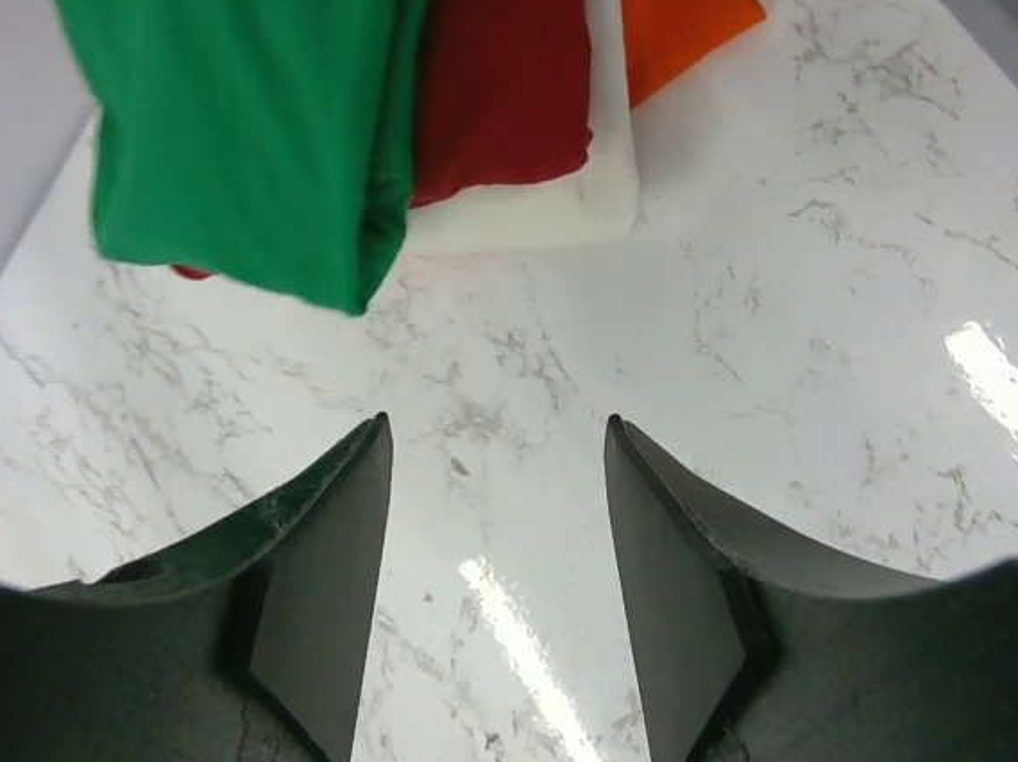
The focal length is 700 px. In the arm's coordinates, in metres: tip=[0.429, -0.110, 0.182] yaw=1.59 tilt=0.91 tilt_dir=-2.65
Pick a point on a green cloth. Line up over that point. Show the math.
Green cloth: at (244, 38)
Where the gripper would land: (697, 359)
Error right in the image ≈ -0.093 m
Error up in the image ≈ 0.104 m
Image right, in the arm's axes = (cos(yaw), sin(yaw)) = (cos(1.59), sin(1.59)) = (-0.019, 1.000)
Image up, in the arm's axes = (-sin(yaw), cos(yaw)) = (-1.000, -0.019)
Move = error right × image right + error up × image up = -0.093 × (-0.019, 1.000) + 0.104 × (-1.000, -0.019) = (-0.102, -0.095) m
New position = tip + move = (0.429, -0.110) + (-0.102, -0.095) = (0.327, -0.205) m
Length of the move = √((-0.102)² + (-0.095)²) = 0.139 m
Lined up before moving (within 0.02 m)? 0.139 ≥ 0.02, so no
